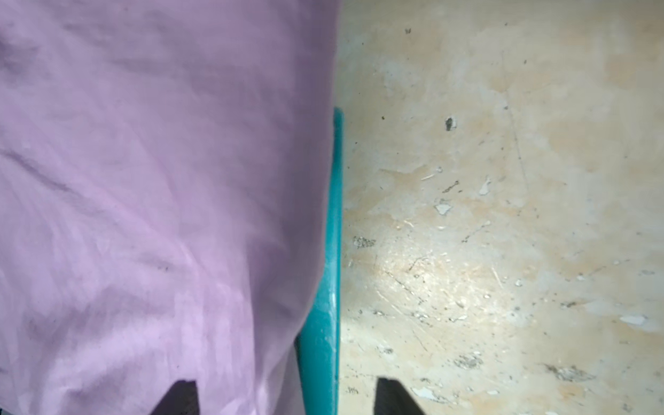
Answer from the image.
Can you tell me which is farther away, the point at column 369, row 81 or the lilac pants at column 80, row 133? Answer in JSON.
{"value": "point at column 369, row 81"}
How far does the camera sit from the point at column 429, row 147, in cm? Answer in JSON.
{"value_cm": 21.5}
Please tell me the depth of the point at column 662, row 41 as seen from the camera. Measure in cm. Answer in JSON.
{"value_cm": 18.4}
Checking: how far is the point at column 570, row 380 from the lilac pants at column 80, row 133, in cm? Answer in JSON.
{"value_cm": 28.6}
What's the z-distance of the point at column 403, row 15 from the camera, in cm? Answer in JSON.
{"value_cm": 19.6}
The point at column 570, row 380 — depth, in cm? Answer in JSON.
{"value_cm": 24.5}
